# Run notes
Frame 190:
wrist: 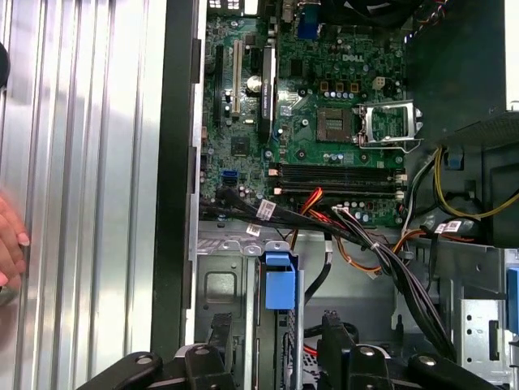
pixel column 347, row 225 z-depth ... 0.321 m
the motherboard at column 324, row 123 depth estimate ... 0.379 m
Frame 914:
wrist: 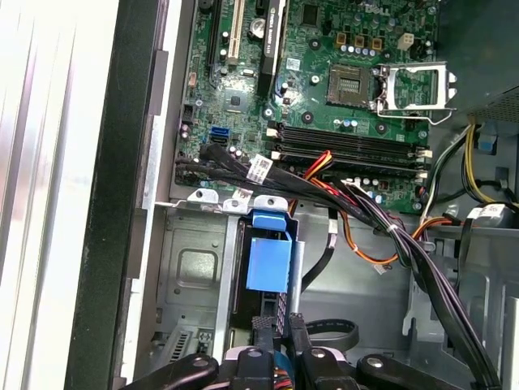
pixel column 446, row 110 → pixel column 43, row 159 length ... 0.385 m
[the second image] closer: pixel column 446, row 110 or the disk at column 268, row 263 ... The disk at column 268, row 263
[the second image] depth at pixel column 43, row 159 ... 0.307 m
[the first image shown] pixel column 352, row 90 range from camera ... 0.378 m
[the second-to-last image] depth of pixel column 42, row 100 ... 0.381 m
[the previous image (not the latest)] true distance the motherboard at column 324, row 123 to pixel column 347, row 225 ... 0.130 m
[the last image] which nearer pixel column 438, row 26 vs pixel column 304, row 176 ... Pixel column 304, row 176
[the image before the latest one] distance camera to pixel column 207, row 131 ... 0.371 m
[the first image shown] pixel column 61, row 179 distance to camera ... 0.376 m
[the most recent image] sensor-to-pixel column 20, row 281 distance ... 0.299 m
